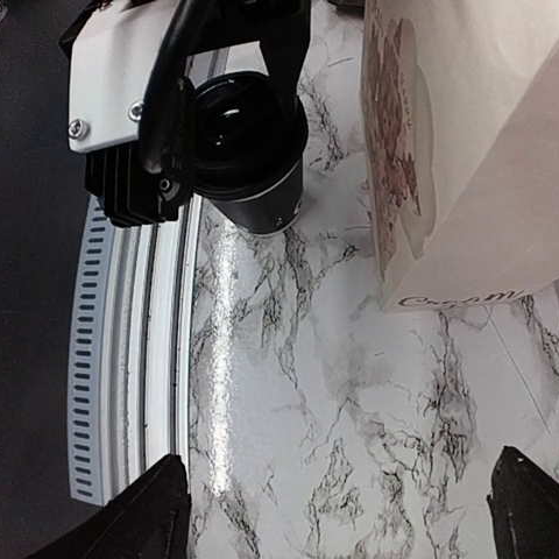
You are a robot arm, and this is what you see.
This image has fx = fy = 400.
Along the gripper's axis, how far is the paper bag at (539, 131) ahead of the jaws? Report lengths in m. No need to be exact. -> 0.02 metres
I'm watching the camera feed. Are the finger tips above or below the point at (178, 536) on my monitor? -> above
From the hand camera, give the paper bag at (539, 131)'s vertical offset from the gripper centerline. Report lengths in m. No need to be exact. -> up: 0.08 metres
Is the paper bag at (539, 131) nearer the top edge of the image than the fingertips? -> yes
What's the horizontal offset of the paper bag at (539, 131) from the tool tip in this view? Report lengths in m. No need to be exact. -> right: 0.04 metres
